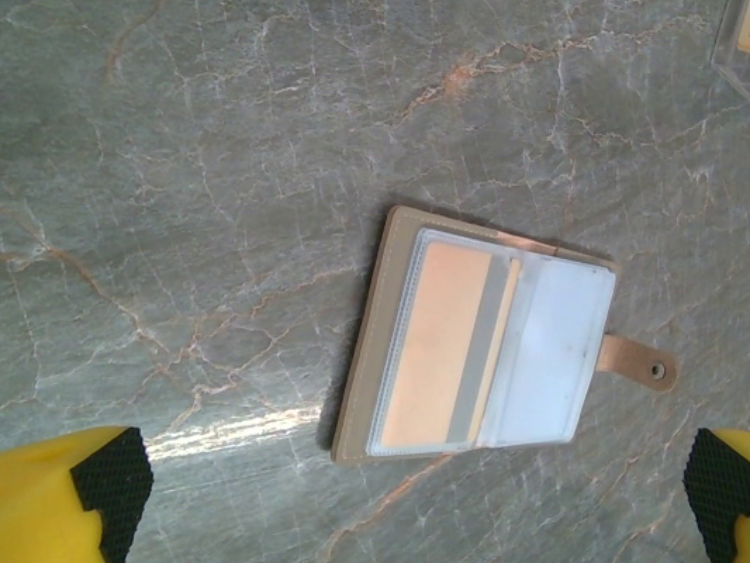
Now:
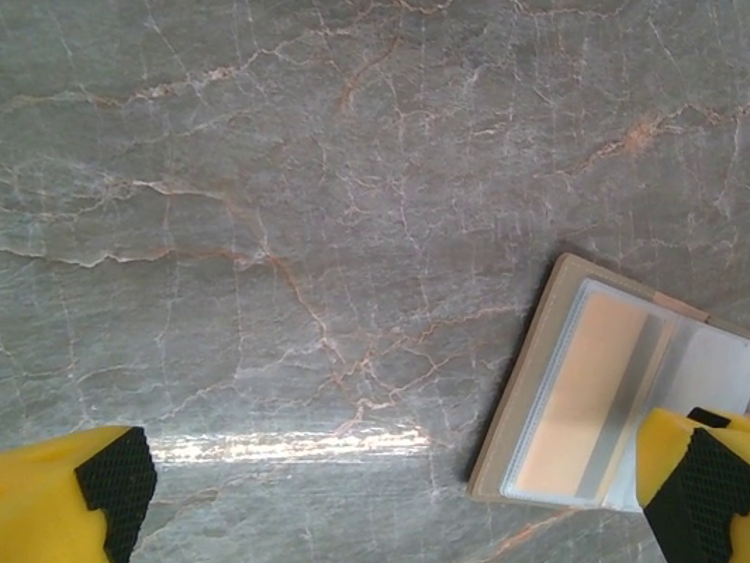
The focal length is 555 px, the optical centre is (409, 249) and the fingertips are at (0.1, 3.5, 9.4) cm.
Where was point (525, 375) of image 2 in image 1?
[372, 334]
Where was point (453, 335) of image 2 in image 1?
[289, 305]
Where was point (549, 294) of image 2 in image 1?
[384, 250]
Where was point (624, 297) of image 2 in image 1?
[464, 242]
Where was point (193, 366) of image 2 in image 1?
out of view
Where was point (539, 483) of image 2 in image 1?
[406, 436]
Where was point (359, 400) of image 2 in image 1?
[194, 387]
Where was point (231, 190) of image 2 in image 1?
out of view
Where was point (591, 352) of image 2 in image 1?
[439, 301]
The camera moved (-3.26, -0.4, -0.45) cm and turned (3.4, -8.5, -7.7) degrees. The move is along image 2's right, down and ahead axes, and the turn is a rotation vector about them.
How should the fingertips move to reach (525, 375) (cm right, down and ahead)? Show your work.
In image 1: (372, 334)
Lens distortion: small
Without the rotation = (372, 334) rotated by (-3.4, 8.5, 7.7) degrees = (441, 368)
Shift in x = 441 − 525 = -84 px
Pixels from centre = 441 − 409 = 32 px
Depth = (focal length × move right − pixels from centre × move ahead) ÷ shift = (555 × (-3.26) − 32 × (-0.45)) ÷ (-84) = (-1809.3 − (-14.4)) ÷ (-84) = -1794.9 ÷ (-84) = 21.4 cm
Right of the camera = (x − centre x) × depth ÷ focal length = (525 − 409) × 21.4 ÷ 555 = 4.5 cm
Down from the camera = (y − centre y) × depth ÷ focal length = (375 − 249) × 21.4 ÷ 555 = 4.9 cm
From the fingertips = (right, down, depth) − fingertips = (4.5, 4.9, 21.4) − (0.1, 3.5, 9.4) = (4.4, 1.4, 12.0) cm
Would closing now pinch that exact spot? no
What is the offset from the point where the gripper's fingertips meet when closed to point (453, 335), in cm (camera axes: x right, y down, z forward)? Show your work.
In image 1: (289, 305)
Lens distortion: small
Without the rotation = (289, 305) rotated by (-3.4, 8.5, 7.7) degrees = (364, 326)
Shift in x = 364 − 453 = -89 px
Pixels from centre = 364 − 409 = -45 px
Depth = (focal length × move right − pixels from centre × move ahead) ÷ shift = (555 × (-3.26) − (-45) × (-0.45)) ÷ (-89) = (-1809.3 − 20.25) ÷ (-89) = -1829.55 ÷ (-89) = 20.6 cm
Right of the camera = (x − centre x) × depth ÷ focal length = (453 − 409) × 20.6 ÷ 555 = 1.6 cm
Down from the camera = (y − centre y) × depth ÷ focal length = (335 − 249) × 20.6 ÷ 555 = 3.2 cm
From the fingertips = (right, down, depth) − fingertips = (1.6, 3.2, 20.6) − (0.1, 3.5, 9.4) = (1.5, -0.3, 11.2) cm
Would closing now pinch that exact spot? no
